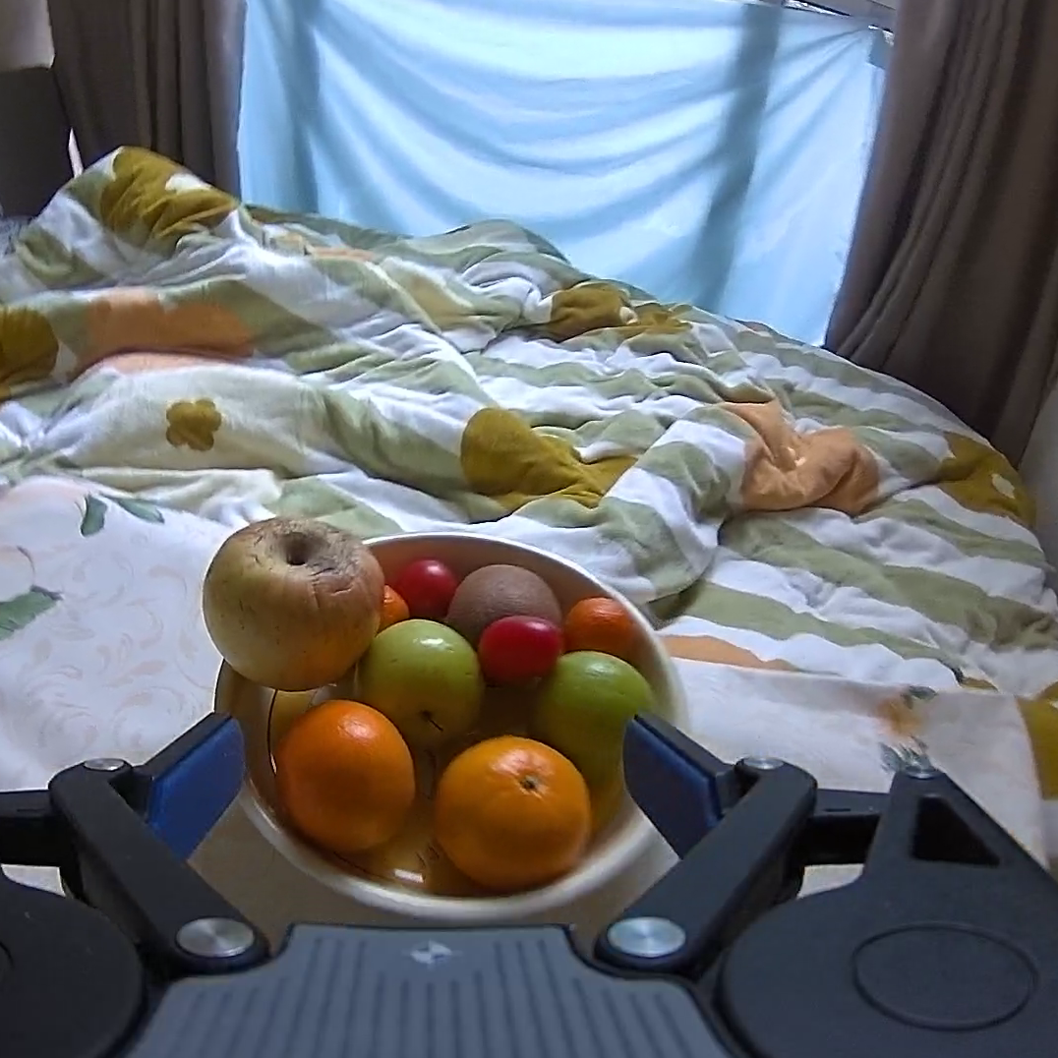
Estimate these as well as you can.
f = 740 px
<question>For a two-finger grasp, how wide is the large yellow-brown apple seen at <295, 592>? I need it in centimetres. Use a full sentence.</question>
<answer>Width-wise, the large yellow-brown apple seen at <295, 592> comes in at 6.8 cm.</answer>
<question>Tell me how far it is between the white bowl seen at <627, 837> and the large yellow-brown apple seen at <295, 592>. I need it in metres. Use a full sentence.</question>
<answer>The estimated distance from the large yellow-brown apple seen at <295, 592> to the white bowl seen at <627, 837> is 0.152 m.</answer>
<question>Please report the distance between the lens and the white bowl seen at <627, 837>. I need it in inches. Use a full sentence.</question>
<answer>The white bowl seen at <627, 837> is at a depth of 9.8 in.</answer>
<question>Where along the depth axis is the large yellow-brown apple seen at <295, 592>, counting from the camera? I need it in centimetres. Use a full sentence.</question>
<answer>From the viewpoint of this photo, the large yellow-brown apple seen at <295, 592> is 26.0 cm away.</answer>
